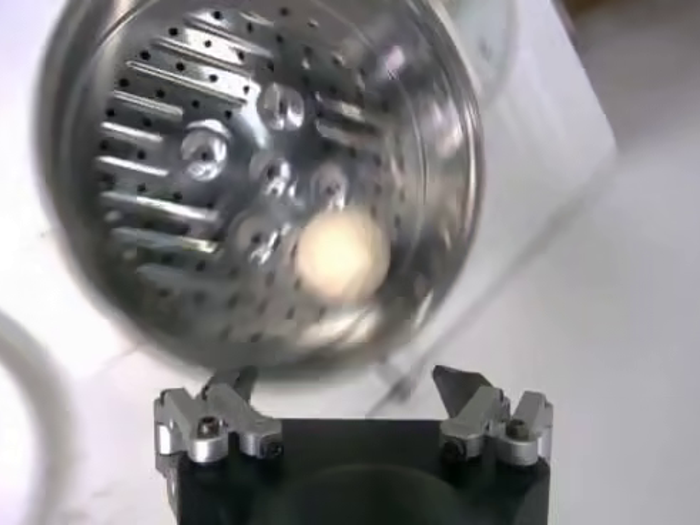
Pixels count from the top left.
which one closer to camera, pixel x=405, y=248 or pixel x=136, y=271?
Looks like pixel x=136, y=271.
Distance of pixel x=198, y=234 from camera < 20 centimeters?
no
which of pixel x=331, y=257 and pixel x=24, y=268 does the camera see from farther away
Pixel x=24, y=268 sits farther back.
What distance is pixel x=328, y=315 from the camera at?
Around 36.4 centimeters.
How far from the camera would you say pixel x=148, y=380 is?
I'd estimate 46.6 centimeters.
